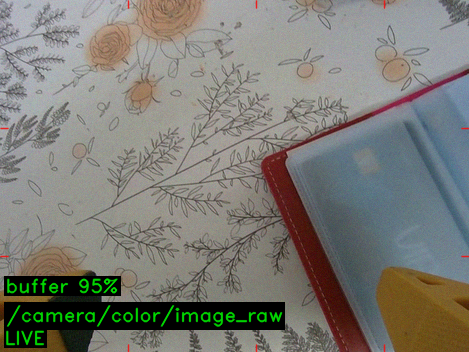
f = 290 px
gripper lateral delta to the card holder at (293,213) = 2.7 centimetres to the right
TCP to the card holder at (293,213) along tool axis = 4.8 centimetres
